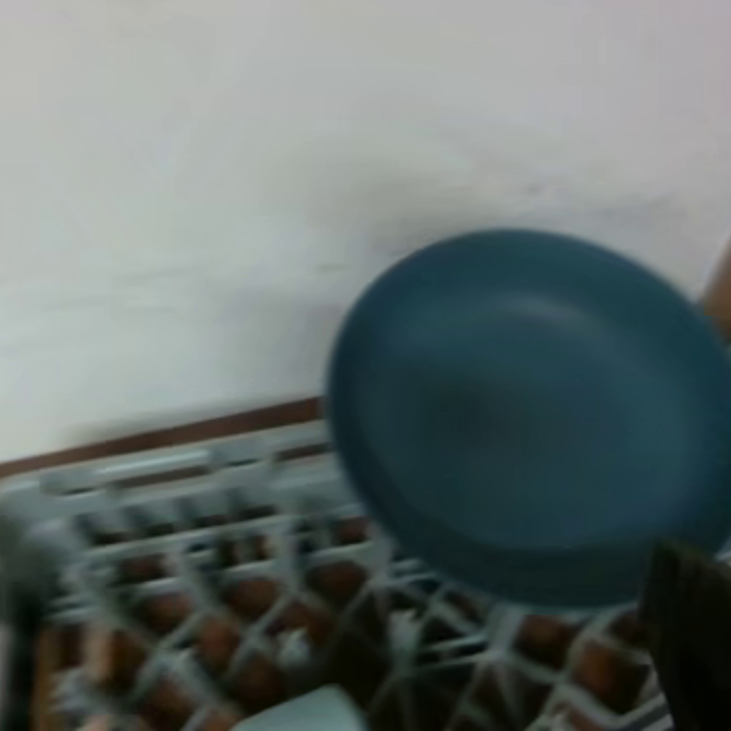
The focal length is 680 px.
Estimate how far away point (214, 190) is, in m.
0.35
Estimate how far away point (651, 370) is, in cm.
34.3
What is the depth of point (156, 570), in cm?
42.4
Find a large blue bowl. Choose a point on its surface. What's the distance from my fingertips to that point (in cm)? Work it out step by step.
Where the fingertips would meet: at (297, 601), depth ≈ 9.5 cm
Large blue bowl: at (534, 408), depth ≈ 35.9 cm
Ahead = object depth − fingertip depth = 35.9 − 9.5 = 26.4 cm
Right of the fingertips ≈ 12.6 cm
Down from the fingertips ≈ -0.6 cm
Distance = √(ahead² + right² + down²) = √(26.4² + 12.6² + (-0.6)²) = 29.3 cm
